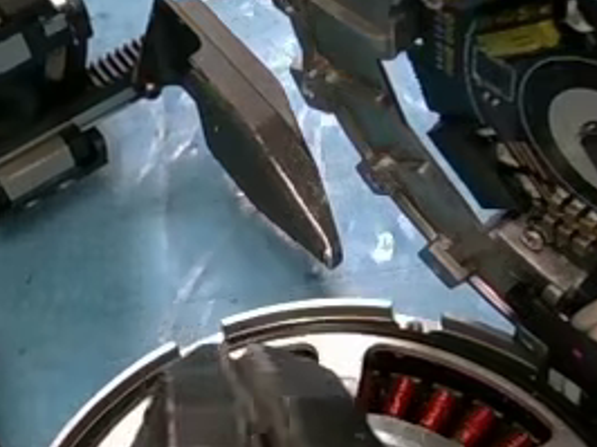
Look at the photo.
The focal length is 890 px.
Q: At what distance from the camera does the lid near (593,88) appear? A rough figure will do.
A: 0.10 m from the camera.
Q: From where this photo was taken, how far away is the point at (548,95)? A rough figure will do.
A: 0.10 m from the camera.
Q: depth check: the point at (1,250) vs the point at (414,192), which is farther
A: It's the point at (1,250).
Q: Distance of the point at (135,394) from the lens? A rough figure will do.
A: I'd say 0.14 m.
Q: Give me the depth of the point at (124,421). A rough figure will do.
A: Its depth is about 0.13 m.
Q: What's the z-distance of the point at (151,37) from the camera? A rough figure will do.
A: The point at (151,37) sits about 0.21 m away.
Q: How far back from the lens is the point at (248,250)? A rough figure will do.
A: I'd say 0.22 m.
